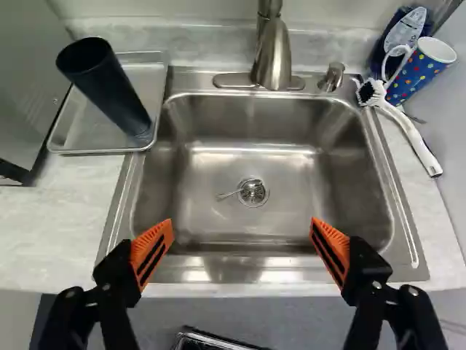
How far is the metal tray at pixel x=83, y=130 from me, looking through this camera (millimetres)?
409 millimetres.
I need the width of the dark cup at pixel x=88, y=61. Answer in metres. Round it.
0.08 metres.
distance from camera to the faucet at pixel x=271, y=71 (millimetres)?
244 millimetres.
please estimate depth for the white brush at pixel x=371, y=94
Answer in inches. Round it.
17 inches.
